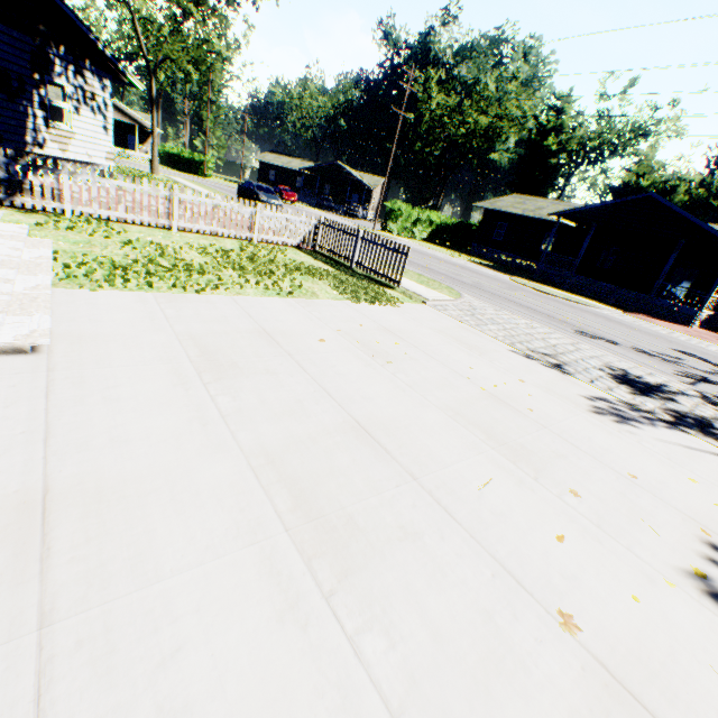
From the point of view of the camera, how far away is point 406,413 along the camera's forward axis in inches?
167

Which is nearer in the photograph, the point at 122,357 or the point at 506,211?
the point at 122,357

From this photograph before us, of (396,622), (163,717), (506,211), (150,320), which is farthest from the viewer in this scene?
(506,211)

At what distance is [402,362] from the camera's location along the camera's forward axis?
5.62 metres

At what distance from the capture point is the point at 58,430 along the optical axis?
9.02 ft

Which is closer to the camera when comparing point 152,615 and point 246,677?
point 246,677

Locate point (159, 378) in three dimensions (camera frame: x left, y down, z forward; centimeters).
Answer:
(205, 20, 369)

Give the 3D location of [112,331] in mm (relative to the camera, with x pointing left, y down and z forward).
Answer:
(2988, -333, 4355)

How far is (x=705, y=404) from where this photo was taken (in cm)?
720

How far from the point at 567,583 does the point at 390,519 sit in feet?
4.31

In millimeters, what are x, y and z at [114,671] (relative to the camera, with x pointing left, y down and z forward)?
(1074, 1375, 1580)

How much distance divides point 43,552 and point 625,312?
83.1ft

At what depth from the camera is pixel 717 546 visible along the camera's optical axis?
3.34m

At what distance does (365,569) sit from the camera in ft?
7.55

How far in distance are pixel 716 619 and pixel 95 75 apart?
884 inches

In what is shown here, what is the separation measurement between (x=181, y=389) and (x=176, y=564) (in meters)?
1.92

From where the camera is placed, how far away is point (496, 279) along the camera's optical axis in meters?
19.8

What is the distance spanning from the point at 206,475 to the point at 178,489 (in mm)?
219

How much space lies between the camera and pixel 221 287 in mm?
6945

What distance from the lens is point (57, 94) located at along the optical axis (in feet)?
161

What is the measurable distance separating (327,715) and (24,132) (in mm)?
18743

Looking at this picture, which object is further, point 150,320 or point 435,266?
point 435,266

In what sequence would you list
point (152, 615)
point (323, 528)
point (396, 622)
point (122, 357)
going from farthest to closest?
1. point (122, 357)
2. point (323, 528)
3. point (396, 622)
4. point (152, 615)
